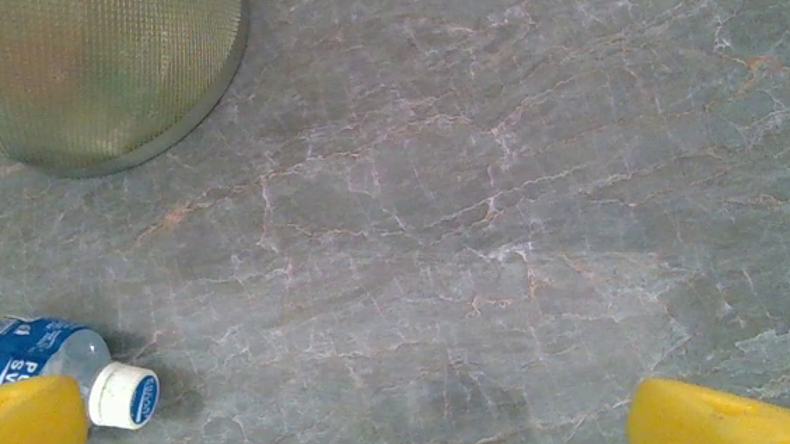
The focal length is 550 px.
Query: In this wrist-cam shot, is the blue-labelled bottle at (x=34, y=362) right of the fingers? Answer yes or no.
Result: no
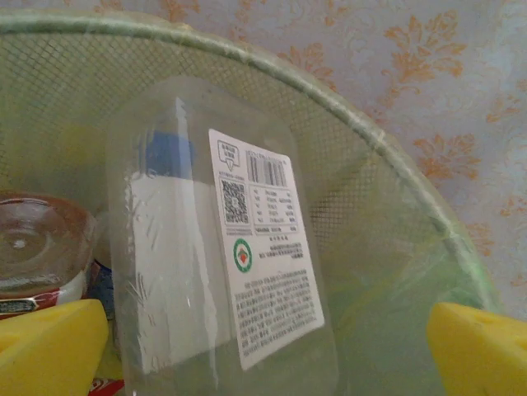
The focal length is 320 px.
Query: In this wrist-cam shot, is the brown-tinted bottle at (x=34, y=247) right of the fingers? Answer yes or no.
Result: no
